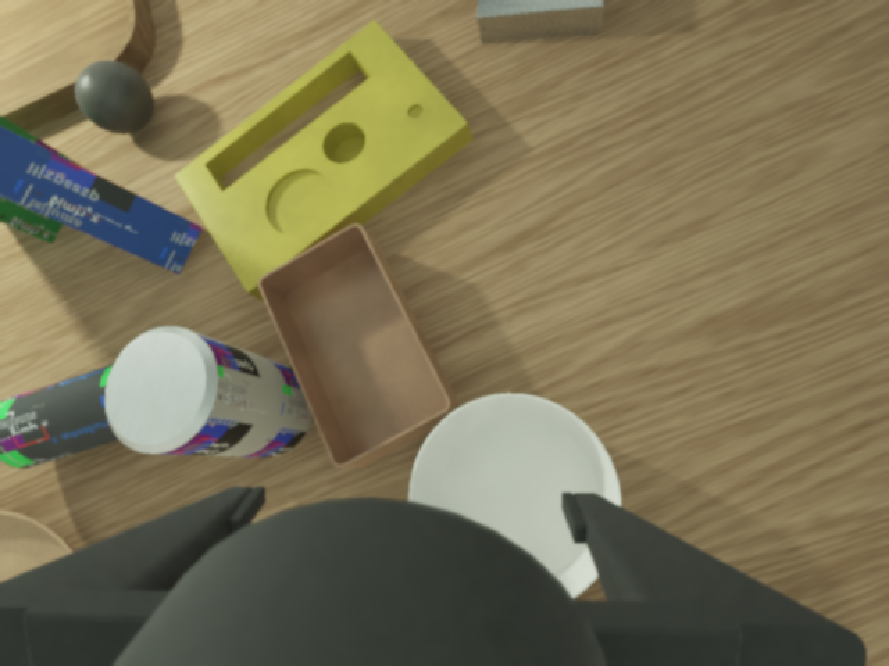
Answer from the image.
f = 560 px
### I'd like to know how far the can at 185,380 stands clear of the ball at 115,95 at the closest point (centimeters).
23.7 centimeters

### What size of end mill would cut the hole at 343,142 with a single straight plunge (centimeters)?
3.4 centimeters

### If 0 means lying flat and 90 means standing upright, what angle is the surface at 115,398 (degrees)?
0 degrees

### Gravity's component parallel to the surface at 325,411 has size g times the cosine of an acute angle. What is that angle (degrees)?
1 degree

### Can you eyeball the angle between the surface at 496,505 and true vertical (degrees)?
90 degrees

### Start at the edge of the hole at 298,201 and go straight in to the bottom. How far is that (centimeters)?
0.5 centimeters

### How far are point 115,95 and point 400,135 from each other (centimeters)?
23.4 centimeters

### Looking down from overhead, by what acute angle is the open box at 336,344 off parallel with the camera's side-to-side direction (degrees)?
63 degrees

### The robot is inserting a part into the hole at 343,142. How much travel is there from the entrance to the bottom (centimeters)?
2.0 centimeters

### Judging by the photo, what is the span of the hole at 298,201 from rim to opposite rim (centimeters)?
5.4 centimeters

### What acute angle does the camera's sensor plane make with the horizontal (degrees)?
18 degrees

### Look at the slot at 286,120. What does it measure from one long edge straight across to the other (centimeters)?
3.2 centimeters

